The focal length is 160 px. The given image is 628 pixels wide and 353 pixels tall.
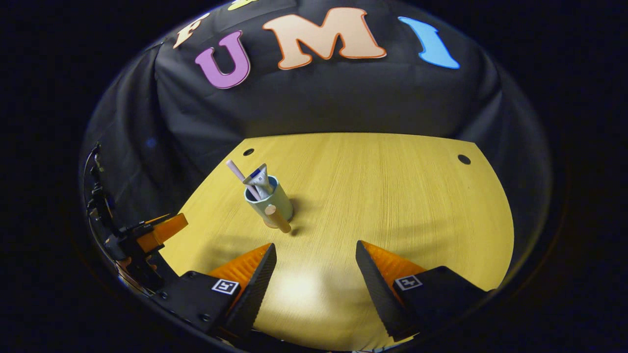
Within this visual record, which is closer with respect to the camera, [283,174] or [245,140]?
[283,174]

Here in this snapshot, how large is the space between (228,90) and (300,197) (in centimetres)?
56.6

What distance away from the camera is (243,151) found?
2.459 feet

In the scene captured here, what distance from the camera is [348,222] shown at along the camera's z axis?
0.38 m

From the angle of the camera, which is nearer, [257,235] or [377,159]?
[257,235]

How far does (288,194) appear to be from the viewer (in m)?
0.49

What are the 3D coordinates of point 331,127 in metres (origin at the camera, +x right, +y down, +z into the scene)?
(0.066, -0.230, 0.562)

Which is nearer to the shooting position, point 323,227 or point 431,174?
point 323,227

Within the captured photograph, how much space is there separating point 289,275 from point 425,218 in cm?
37.8

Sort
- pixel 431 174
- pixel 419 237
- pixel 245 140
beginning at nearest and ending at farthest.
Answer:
pixel 419 237
pixel 431 174
pixel 245 140

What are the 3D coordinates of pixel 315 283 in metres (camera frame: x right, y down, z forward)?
(0.003, 0.255, 0.277)

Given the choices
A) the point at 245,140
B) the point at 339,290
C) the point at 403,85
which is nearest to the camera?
the point at 339,290

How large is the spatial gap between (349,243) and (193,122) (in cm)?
92.5

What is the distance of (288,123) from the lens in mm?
585

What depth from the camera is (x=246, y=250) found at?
0.36 metres

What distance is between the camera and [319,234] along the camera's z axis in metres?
0.37

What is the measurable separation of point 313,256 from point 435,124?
62.7 centimetres

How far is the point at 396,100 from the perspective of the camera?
1.295 ft

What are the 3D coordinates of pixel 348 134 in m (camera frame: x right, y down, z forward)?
(0.158, -0.248, 0.696)

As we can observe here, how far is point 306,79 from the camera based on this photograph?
41.2 centimetres

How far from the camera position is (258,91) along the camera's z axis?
0.47 m

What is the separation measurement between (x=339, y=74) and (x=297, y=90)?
0.521ft

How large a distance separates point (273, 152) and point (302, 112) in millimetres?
252
